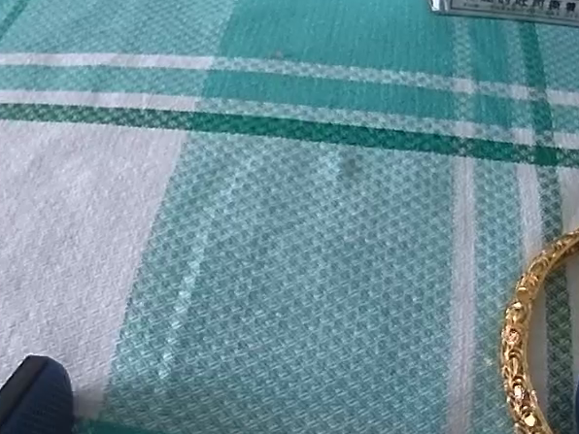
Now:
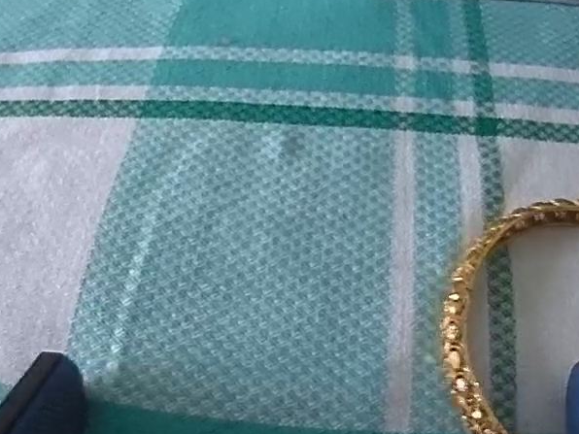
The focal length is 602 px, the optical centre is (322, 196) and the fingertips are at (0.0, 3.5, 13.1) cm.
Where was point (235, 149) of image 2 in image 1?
[291, 168]
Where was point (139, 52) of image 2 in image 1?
[189, 61]
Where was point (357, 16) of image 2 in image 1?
[414, 35]
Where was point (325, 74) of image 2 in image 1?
[383, 94]
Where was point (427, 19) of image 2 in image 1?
[485, 42]
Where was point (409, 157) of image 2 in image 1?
[469, 185]
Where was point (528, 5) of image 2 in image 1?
out of view
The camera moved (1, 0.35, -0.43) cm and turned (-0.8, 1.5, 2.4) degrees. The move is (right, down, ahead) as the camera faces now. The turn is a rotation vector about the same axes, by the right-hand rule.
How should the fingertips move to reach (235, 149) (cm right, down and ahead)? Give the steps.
Match in image 1: (291, 168)
Lens distortion: small
With the camera's turn undone = (291, 168) rotated by (0.8, -1.5, -2.4) degrees = (274, 161)
Shift in x = 274 - 235 = 39 px
Pixels from centre = 274 - 322 = -48 px
Depth = (focal length · move right - pixels from centre · move ahead) / shift = (602 · 1 - (-48) · (-0.43)) / 39 = (602 - 20.64) / 39 = 581.36 / 39 = 14.9 cm
Right of the camera = (x - centre x) · depth / focal length = (235 - 322) · 14.9 / 602 = -2.2 cm
Down from the camera = (y - centre y) · depth / focal length = (149 - 196) · 14.9 / 602 = -1.2 cm
From the fingertips = (right, down, depth) - fingertips = (-2.2, -1.2, 14.9) - (0.0, 3.5, 13.1) = (-2.2, -4.7, 1.8) cm
Between the fingers? no
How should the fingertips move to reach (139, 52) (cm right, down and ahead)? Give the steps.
Match in image 1: (189, 61)
Lens distortion: too large to triangulate
Depth by eye ≈ 16.7 cm
Right of the camera ≈ -5.4 cm
Down from the camera ≈ -4.2 cm
From the fingertips = (right, down, depth) - fingertips = (-5.4, -4.2, 16.7) - (0.0, 3.5, 13.1) = (-5.4, -7.7, 3.6) cm
Between the fingers? no
